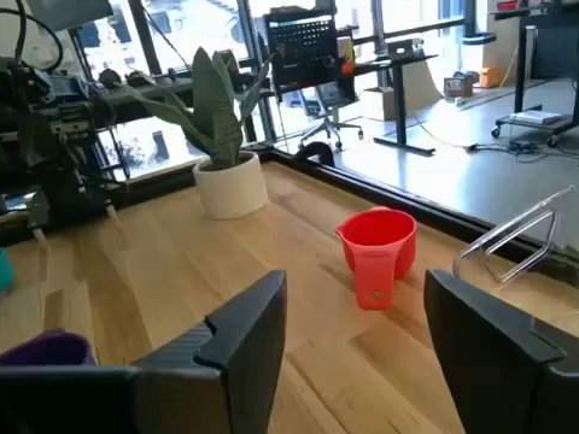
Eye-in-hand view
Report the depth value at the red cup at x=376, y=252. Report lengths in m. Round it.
0.34
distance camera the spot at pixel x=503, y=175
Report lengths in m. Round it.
2.51
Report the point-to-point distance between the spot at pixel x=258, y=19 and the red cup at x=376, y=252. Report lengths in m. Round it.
2.26
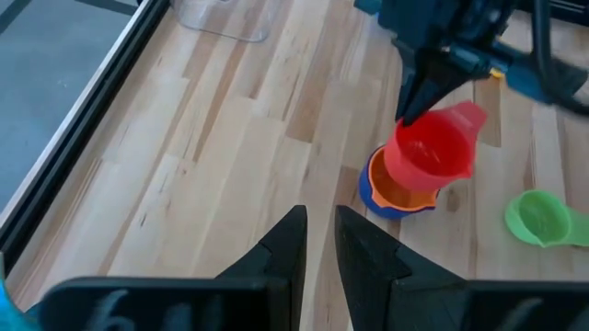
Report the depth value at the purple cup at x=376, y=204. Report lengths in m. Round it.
0.33
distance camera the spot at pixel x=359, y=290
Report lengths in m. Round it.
0.08
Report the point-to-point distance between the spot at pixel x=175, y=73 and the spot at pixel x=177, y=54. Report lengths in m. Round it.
0.03
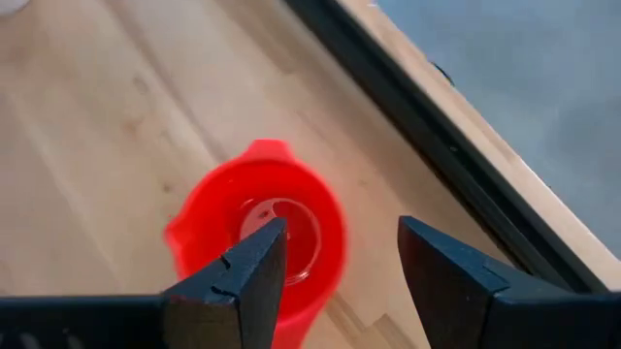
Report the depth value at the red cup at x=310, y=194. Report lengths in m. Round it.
0.15
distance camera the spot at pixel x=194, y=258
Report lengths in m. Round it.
0.14
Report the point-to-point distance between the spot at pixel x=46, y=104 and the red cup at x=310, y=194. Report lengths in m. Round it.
0.20
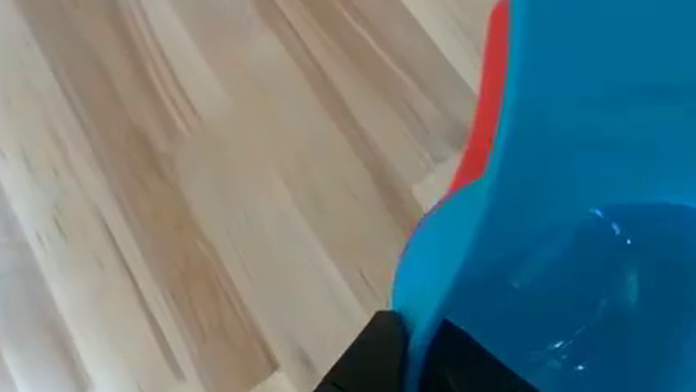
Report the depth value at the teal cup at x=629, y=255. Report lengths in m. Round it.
0.12
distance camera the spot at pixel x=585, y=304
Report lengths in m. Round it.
0.13
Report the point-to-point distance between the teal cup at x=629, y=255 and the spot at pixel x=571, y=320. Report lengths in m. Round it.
0.02
